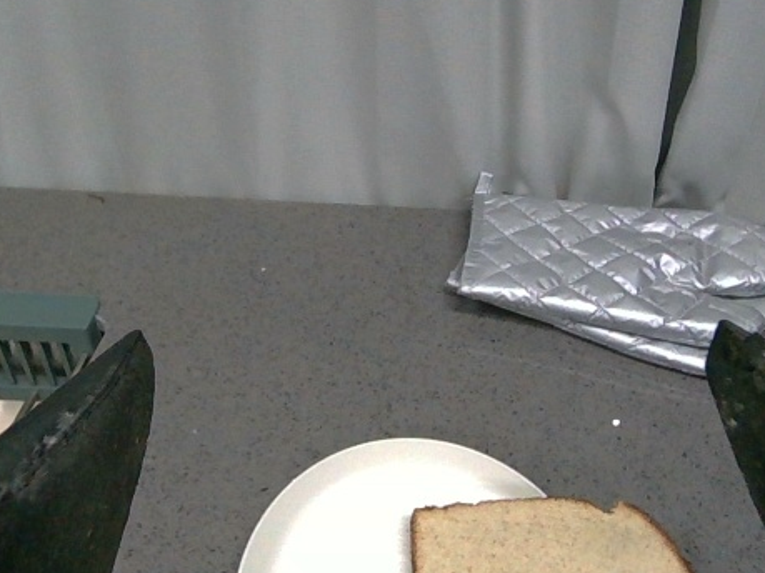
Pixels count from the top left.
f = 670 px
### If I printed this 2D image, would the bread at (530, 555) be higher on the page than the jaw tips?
No.

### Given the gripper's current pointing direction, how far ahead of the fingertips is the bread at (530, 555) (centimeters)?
About 12.9 cm.

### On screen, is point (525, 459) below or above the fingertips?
Point (525, 459) appears below the fingertips in the image.

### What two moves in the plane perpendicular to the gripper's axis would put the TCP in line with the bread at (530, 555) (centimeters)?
Move 7.7 cm right and 24.9 cm down.

